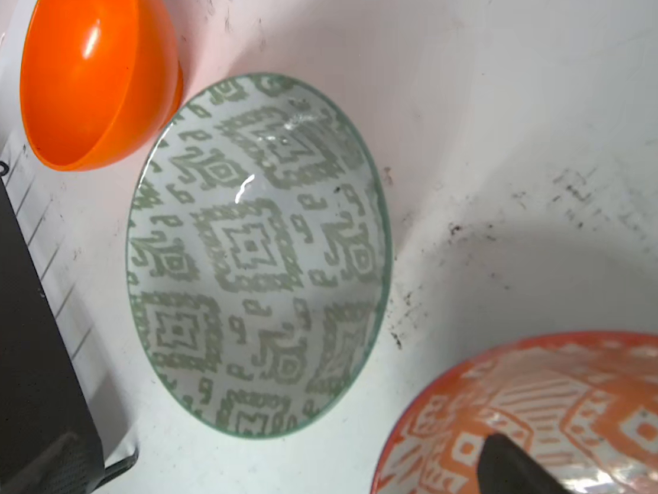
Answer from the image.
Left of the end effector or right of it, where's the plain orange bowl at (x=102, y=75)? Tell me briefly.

The plain orange bowl lies to the gripper's left.

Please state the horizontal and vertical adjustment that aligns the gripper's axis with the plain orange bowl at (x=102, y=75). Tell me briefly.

You'd move 11 centimeters left and 6 centimeters up.

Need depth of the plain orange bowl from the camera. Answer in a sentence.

From the look of it, the plain orange bowl is 24 centimeters from the camera.

